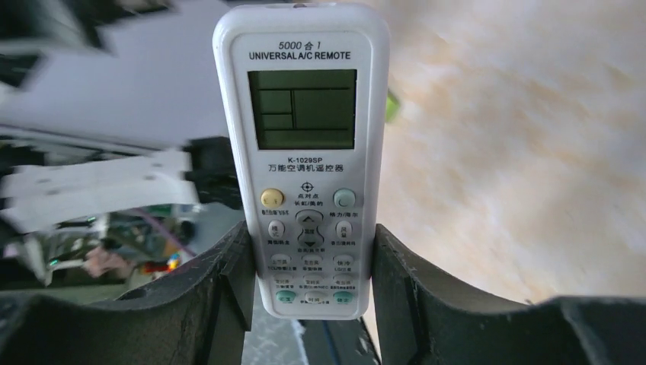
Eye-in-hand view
Looking at the spot at (102, 239) and the spot at (294, 243), the one further back is the spot at (102, 239).
The spot at (495, 166) has a depth from the camera of 26.9 centimeters.
The Euclidean distance from the spot at (495, 166) to the spot at (294, 243) measures 21.3 centimeters.
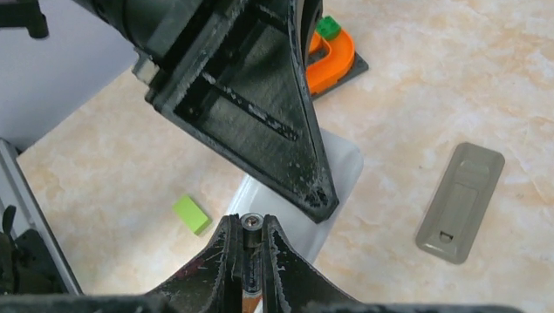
Looking at the spot at (316, 193) and the spot at (50, 273), the one further back is the spot at (50, 273).
The spot at (140, 95) has a depth from the camera of 59.1 centimeters.
The Euclidean distance from the spot at (445, 120) to the spot at (254, 160) measures 36.3 centimeters.
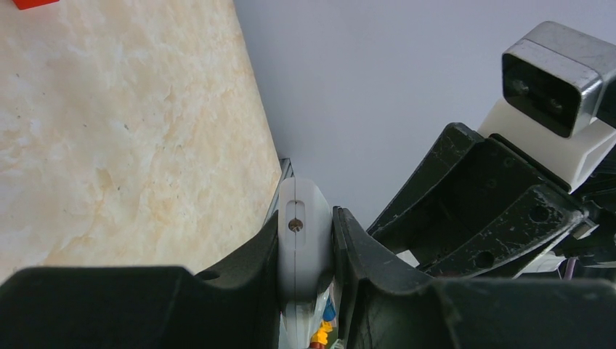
Looking at the spot at (463, 225) and the spot at (124, 264), the one further back is the spot at (124, 264).
The spot at (206, 249) has a depth from the camera of 41.9 centimeters.
The Euclidean distance from the spot at (526, 30) to the spot at (86, 320) measures 76.0 centimeters.
